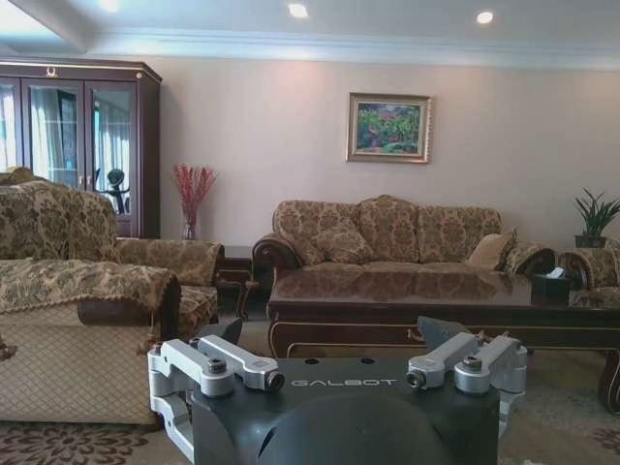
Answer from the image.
[request] Check which of the point at 49,163 and the point at 77,387 is farther from the camera.
[reply] point at 49,163
[request] Of the point at 155,174 and the point at 73,364, is the latter farther from the camera? (yes/no)
[reply] No
[request] How far is the point at 173,15 located from the point at 49,163, in feet? Leave out the unit.
[reply] 5.4
[request] Please report the distance between the lens and the point at 103,186. (in feet) Leave out the unit.
[reply] 10.7
